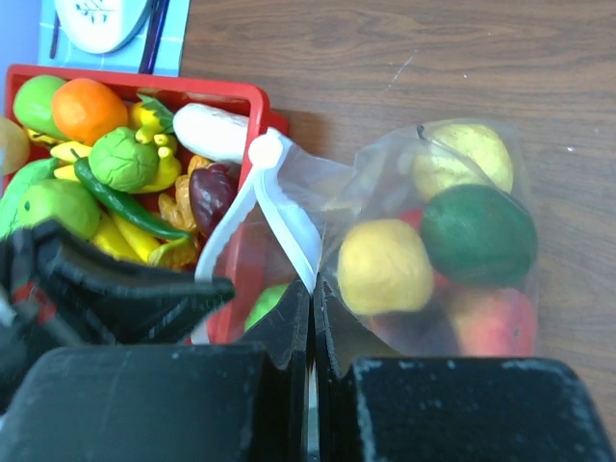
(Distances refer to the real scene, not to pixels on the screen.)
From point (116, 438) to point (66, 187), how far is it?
0.482 m

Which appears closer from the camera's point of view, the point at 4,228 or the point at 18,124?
the point at 4,228

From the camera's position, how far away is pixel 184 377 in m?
0.032

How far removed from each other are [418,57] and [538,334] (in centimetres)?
26.9

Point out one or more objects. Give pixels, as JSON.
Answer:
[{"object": "pale pear", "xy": [462, 159]}, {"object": "white zipper", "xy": [290, 207]}]

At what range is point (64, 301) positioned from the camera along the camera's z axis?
18.5 cm

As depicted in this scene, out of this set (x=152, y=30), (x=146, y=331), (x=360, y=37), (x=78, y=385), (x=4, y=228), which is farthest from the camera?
(x=152, y=30)

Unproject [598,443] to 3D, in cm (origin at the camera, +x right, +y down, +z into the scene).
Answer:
(2.2, 1.6, 3.0)

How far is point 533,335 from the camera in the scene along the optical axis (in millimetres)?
312

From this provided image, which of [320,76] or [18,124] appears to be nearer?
[320,76]

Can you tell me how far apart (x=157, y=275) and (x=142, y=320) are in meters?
0.028

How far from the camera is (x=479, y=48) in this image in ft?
1.065

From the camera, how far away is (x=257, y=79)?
42.7cm

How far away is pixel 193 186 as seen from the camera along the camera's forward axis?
37.5cm

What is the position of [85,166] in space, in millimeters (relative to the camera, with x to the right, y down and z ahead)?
(-264, -80, 430)

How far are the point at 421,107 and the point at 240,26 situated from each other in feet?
0.775

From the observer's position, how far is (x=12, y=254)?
0.617ft

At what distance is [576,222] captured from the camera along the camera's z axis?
0.994 feet
